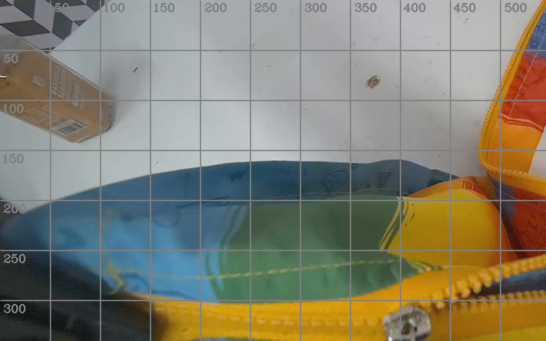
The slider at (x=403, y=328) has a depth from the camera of 8 cm.
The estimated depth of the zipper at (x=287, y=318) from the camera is 10 cm.
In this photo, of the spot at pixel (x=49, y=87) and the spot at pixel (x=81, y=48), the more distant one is the spot at pixel (x=81, y=48).
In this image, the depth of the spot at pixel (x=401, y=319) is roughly 8 cm.
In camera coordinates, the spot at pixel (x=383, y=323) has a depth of 9 cm.
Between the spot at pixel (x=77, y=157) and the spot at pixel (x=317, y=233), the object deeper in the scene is the spot at pixel (x=77, y=157).
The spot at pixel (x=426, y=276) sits 9 cm from the camera.
